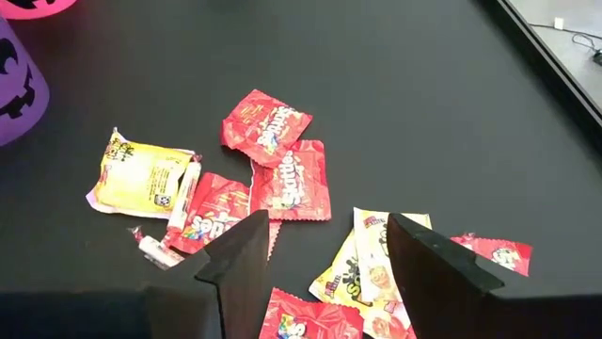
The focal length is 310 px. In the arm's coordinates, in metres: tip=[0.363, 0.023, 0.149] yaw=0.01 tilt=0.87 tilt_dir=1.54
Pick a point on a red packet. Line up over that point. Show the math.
Red packet: at (264, 125)
Where the gripper would land: (308, 286)
Gap right in the picture ≈ -0.044 m
Gap up in the picture ≈ 0.147 m
Picture right, in the arm's axes = (cos(yaw), sin(yaw)) = (cos(0.01), sin(0.01)) = (1.000, 0.010)
Picture up, in the arm's axes = (-sin(yaw), cos(yaw)) = (-0.010, 1.000)
Move = gap right × picture right + gap up × picture up = -0.044 × (1.000, 0.010) + 0.147 × (-0.010, 1.000) = (-0.045, 0.147) m
Goal = tip + move = (0.363, 0.023) + (-0.045, 0.147) = (0.318, 0.170) m
Distance to move = √((-0.045)² + 0.147²) = 0.154 m
Lined up before the move (within 0.02 m)? 0.154 ≥ 0.02, so no
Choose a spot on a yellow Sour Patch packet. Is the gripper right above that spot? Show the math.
Yellow Sour Patch packet: at (335, 287)
Where the gripper would land: (308, 286)
Gap right in the picture ≈ 0.021 m
Gap up in the picture ≈ -0.001 m
Picture right, in the arm's axes = (cos(yaw), sin(yaw)) = (cos(0.01), sin(0.01)) = (1.000, 0.010)
Picture up, in the arm's axes = (-sin(yaw), cos(yaw)) = (-0.010, 1.000)
Move = gap right × picture right + gap up × picture up = 0.021 × (1.000, 0.010) + (-0.001) × (-0.010, 1.000) = (0.021, -0.001) m
Goal = tip + move = (0.363, 0.023) + (0.021, -0.001) = (0.384, 0.022) m
Distance to move = √(0.021² + (-0.001)²) = 0.021 m
Lined up (within 0.02 m)? 0.021 ≥ 0.02, so no
